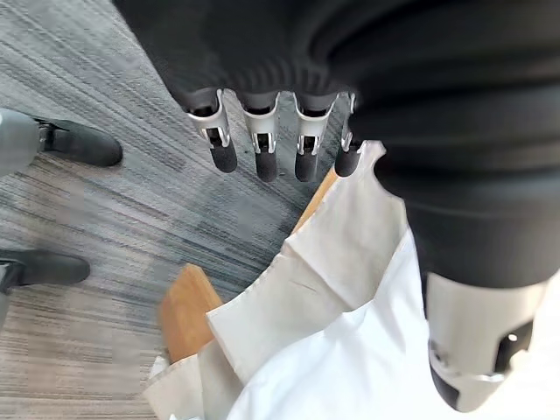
### The surface at column 321, row 381 is how far from the surface at column 270, row 241?
The distance is about 57.2 cm.

### Estimate depth: the surface at column 302, row 367.
Maybe 27.5 cm.

### Which is closest to the camera between the surface at column 24, row 52 and the surface at column 321, row 381?
The surface at column 321, row 381, I think.

### Where along the depth axis is the surface at column 491, row 293, counting from the camera?
6.5 cm, roughly.

